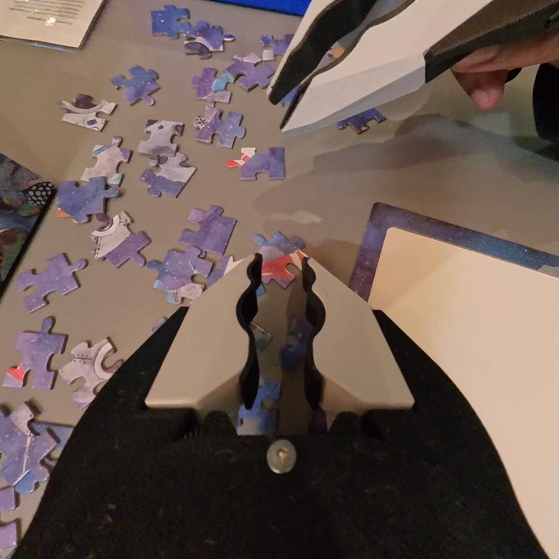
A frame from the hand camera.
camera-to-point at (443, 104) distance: 200 mm
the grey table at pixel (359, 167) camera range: 186 mm
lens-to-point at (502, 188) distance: 179 mm
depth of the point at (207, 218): 175 mm
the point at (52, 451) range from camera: 138 mm
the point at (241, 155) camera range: 189 mm
